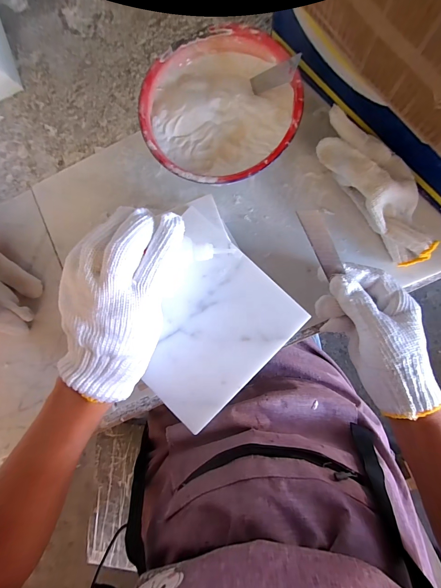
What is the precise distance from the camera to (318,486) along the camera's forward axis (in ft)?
0.887

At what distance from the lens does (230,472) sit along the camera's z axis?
0.292 meters

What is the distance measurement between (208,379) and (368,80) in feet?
1.013

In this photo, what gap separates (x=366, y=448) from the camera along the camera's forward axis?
1.127 feet

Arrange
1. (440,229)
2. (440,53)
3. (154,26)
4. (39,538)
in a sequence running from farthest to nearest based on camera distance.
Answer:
(154,26)
(440,229)
(39,538)
(440,53)

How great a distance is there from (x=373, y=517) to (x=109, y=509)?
443mm

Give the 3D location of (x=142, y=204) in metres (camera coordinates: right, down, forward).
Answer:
(-0.095, -0.110, 0.342)

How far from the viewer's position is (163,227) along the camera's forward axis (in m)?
0.220

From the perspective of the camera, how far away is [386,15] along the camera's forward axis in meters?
0.201

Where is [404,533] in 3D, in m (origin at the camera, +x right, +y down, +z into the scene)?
(0.192, 0.250, 0.293)

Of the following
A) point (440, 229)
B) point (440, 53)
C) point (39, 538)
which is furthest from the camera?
point (440, 229)

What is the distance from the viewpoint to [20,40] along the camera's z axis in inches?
15.44

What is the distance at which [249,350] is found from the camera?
258 millimetres

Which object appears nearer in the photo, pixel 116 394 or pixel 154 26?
pixel 116 394

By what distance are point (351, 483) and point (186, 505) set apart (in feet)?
0.572

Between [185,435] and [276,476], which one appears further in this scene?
[185,435]

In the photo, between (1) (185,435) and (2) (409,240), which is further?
(1) (185,435)

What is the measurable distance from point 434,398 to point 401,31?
27.9 cm

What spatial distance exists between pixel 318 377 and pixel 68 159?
1.539 feet

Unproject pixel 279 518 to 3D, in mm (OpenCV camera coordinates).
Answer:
(53, 204, 255)

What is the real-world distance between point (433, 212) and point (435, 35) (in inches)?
6.72

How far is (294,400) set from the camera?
0.377 metres

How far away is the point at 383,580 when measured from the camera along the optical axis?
0.192 meters
